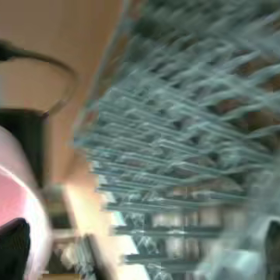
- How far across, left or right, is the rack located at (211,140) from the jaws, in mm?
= right 93
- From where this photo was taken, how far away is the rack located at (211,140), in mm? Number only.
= 363
